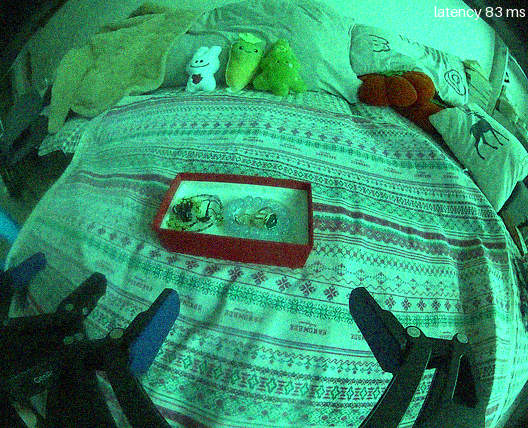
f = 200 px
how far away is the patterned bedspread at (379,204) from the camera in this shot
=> Estimated at 30.1 centimetres.
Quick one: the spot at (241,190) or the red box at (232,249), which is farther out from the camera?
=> The spot at (241,190) is further.
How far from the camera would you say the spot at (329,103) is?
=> Looks like 53.2 centimetres.
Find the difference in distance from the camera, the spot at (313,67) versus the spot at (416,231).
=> I'd say 23.3 centimetres.
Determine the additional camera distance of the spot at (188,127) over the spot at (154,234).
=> Around 14.0 centimetres, I think.
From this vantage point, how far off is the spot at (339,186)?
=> 31.7 centimetres or so.
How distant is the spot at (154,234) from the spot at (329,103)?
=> Roughly 61.7 centimetres in a straight line.
